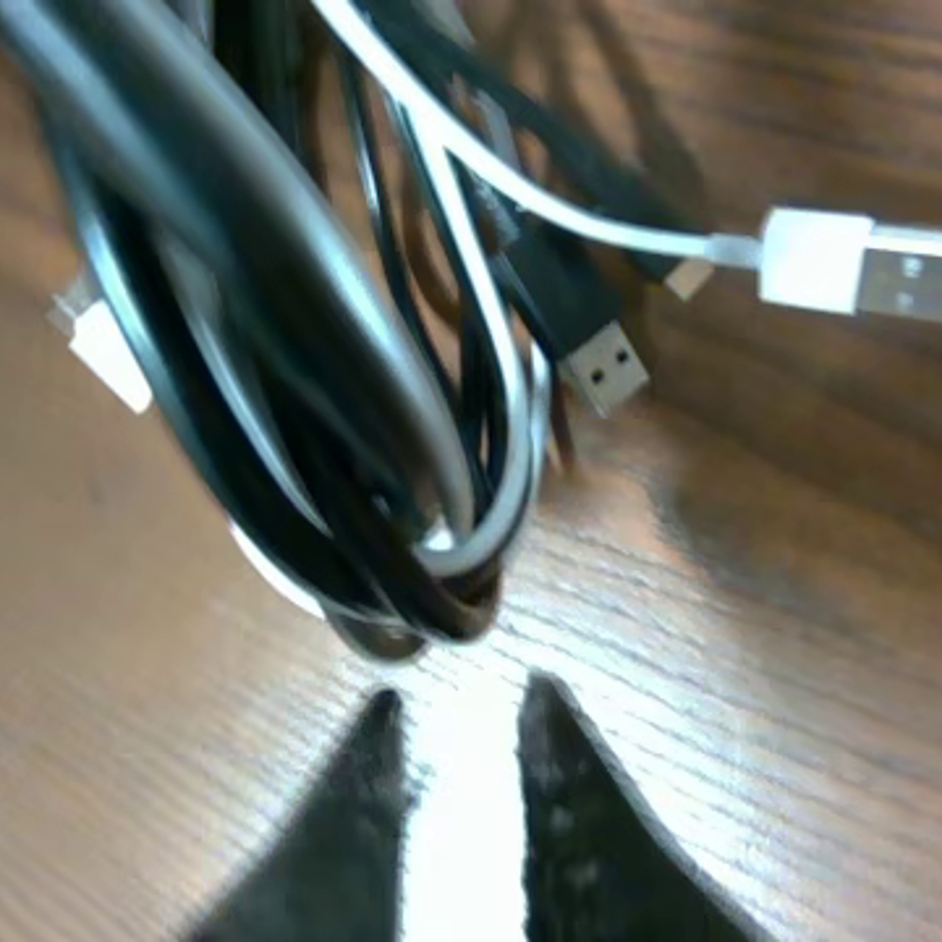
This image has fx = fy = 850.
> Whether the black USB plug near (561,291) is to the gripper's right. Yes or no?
Yes.
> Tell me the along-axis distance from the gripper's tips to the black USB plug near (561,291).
6.4 centimetres.
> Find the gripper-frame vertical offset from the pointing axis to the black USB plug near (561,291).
4.0 centimetres up.
